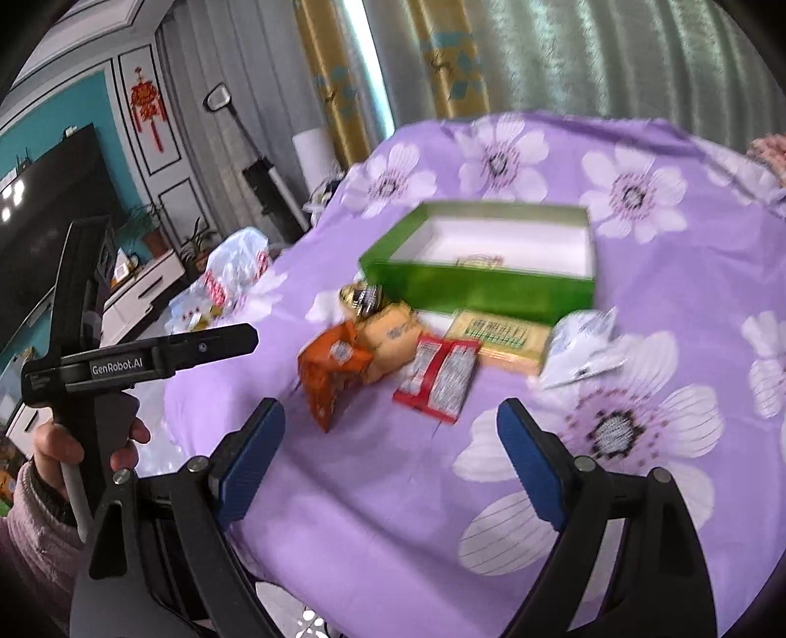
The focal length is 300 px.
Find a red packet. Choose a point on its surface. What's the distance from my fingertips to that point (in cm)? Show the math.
Where the fingertips would meet: at (397, 403), depth ≈ 12.9 cm
Red packet: at (437, 378), depth ≈ 25.3 cm
Forward = object depth − fingertip depth = 25.3 − 12.9 = 12.4 cm
Right of the fingertips ≈ 3.6 cm
Down from the fingertips ≈ 1.3 cm
Straight-line distance = √(forward² + right² + down²) = √(12.4² + 3.6² + 1.3²) = 13.0 cm
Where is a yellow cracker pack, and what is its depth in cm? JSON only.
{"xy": [506, 339], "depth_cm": 27.3}
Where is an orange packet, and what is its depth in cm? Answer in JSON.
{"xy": [329, 368], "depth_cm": 24.7}
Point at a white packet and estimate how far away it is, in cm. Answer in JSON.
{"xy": [580, 349], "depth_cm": 21.4}
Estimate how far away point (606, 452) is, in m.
0.171
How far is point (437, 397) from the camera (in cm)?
24.8
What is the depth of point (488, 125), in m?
0.536
